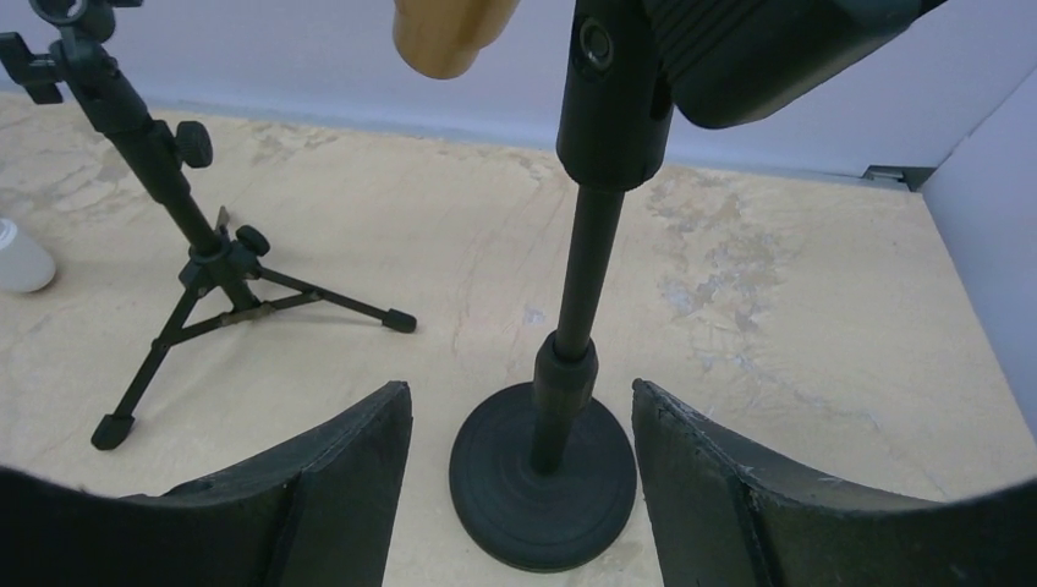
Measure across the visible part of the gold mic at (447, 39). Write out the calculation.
Real size: about 2.8 cm
Endpoints: (394, 39), (494, 39)
Size in the image = 494 - 394 = 100 px
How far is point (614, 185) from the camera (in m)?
0.115
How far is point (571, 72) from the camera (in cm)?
10.3
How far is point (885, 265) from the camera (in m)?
0.426
